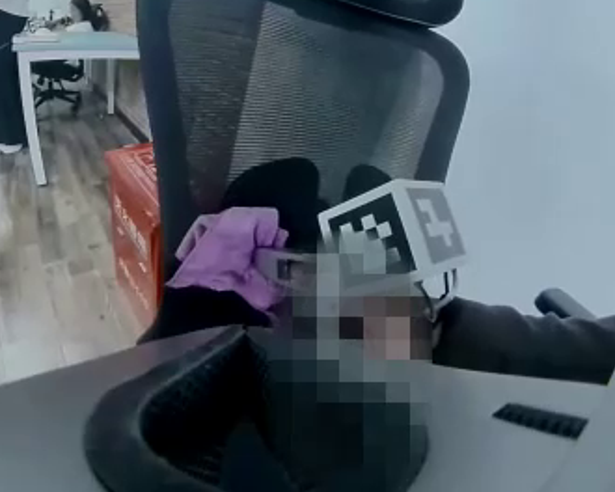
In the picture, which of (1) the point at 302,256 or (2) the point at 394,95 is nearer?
(1) the point at 302,256

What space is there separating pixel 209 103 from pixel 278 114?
8.7cm

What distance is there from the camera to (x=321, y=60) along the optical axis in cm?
32.4

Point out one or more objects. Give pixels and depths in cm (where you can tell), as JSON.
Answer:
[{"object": "white table", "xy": [75, 49], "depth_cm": 80.7}, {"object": "red box", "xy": [129, 205], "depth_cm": 58.3}, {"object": "white wall", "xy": [541, 90]}]

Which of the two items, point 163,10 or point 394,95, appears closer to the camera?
point 163,10

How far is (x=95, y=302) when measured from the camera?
0.810 m

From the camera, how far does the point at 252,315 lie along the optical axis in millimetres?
344

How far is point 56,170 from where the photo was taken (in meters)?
1.203

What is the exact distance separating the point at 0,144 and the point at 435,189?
2220 millimetres

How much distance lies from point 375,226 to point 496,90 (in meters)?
0.583

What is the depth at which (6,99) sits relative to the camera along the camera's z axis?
0.885 metres

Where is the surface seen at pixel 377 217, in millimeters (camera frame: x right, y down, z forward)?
(47, -18, 189)

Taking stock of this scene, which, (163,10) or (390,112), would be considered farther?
(390,112)

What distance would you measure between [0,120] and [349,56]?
6.596 ft

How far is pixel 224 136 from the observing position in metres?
0.293

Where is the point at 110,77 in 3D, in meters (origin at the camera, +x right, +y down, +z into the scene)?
(-1.713, -1.474, 1.796)

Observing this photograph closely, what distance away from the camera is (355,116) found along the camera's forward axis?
373 mm

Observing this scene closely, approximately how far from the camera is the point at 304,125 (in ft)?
1.108
